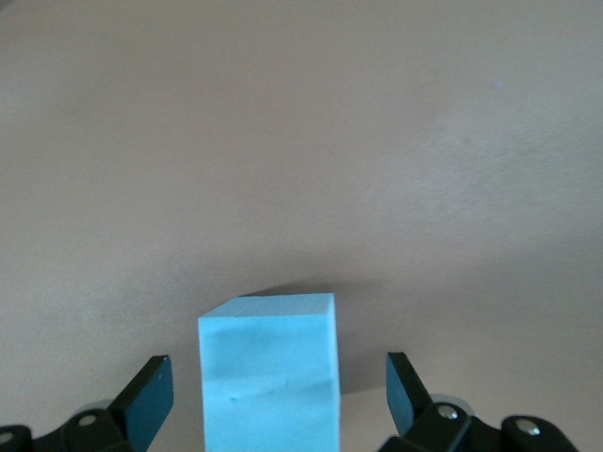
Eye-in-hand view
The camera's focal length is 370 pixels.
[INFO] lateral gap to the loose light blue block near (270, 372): 3 millimeters left.
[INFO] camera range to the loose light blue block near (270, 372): 156 millimeters.
